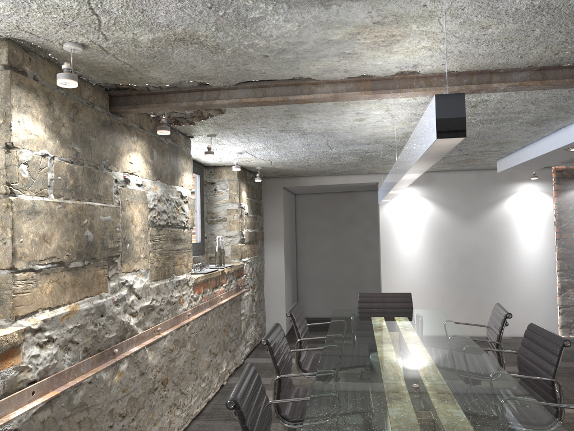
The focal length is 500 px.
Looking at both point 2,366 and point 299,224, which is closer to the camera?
point 2,366

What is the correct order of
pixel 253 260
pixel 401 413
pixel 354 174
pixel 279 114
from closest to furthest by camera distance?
pixel 401 413, pixel 279 114, pixel 253 260, pixel 354 174

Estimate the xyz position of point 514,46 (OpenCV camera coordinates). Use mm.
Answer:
(948, -701, 2069)

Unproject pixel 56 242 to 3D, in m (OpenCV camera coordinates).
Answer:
(-0.97, 0.11, 2.09)

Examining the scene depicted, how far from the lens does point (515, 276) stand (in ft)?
20.8

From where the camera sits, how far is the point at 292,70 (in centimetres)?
231

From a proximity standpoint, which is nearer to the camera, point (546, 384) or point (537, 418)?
point (537, 418)

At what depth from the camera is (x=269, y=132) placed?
146 inches

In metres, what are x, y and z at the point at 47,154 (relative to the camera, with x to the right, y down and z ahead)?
(-0.98, -0.25, 2.03)

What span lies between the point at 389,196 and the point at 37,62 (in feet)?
7.43

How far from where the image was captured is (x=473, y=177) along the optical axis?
6459mm

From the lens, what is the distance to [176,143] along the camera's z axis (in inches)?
140

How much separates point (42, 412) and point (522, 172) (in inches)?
240

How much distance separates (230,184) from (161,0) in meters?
3.91

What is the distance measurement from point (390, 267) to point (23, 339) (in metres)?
5.29

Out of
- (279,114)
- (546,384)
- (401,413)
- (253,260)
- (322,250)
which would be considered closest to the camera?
(401,413)

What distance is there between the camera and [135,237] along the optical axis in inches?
112

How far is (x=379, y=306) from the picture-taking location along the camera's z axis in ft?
14.5

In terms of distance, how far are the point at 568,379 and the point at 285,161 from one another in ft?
11.1

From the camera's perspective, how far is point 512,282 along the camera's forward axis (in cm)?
636

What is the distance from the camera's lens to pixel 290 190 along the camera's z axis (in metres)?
7.40

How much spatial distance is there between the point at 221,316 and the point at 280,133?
72.3 inches
